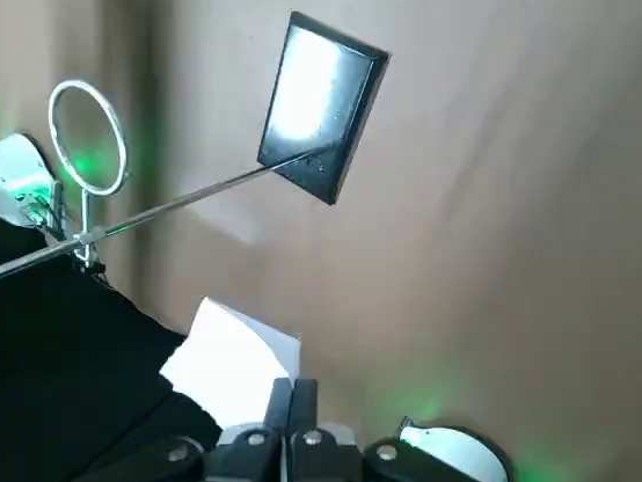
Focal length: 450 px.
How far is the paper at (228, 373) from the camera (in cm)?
17.2
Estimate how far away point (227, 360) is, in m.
0.176
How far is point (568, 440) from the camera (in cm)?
57.9
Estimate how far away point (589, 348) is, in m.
0.517
